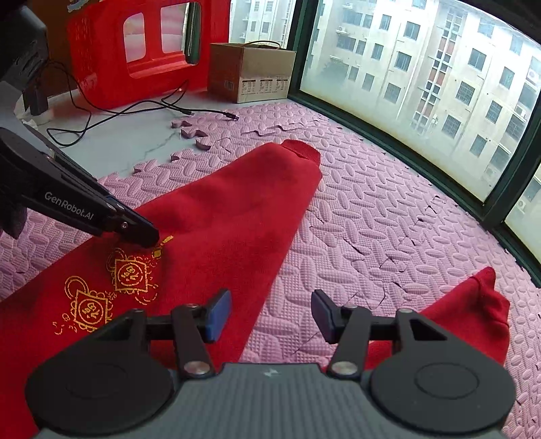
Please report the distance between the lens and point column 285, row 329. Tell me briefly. Estimated at 170 millimeters.
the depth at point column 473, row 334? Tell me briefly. I'd estimate 162 millimeters.
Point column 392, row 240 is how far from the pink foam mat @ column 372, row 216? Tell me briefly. roughly 39 millimeters
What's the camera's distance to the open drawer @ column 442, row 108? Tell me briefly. I can't spot any open drawer.
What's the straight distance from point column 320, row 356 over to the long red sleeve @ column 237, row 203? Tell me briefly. approx 155 millimeters
